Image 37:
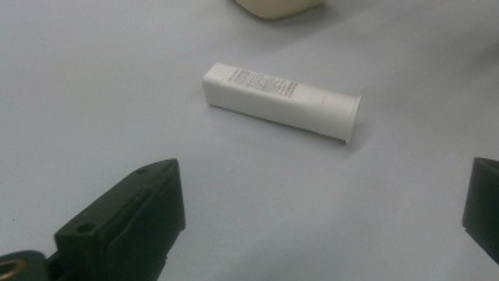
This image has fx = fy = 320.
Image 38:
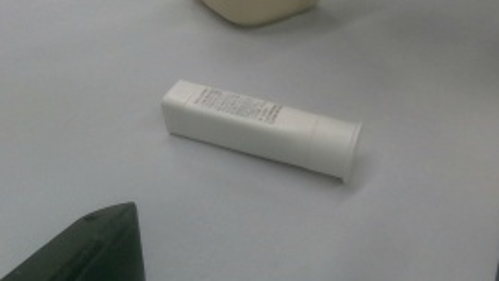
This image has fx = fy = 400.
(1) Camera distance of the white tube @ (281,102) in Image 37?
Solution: 17.2 centimeters
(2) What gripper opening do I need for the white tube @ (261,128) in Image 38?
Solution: 2.4 centimeters
